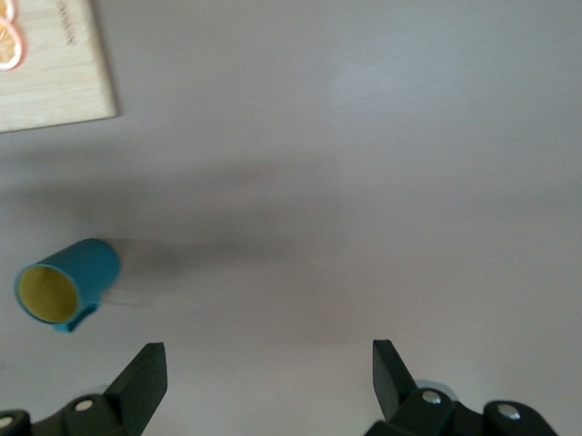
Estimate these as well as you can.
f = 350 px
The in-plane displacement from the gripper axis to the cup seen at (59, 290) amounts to 29.1 cm to the left and 6.6 cm down.
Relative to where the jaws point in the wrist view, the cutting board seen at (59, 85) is 18.9 cm up.
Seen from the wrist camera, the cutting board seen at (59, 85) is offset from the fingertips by 26.7 cm to the left.
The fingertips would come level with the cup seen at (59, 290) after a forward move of 28.7 cm.
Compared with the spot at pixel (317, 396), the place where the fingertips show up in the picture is higher.
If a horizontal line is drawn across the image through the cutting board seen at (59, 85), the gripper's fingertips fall below it.
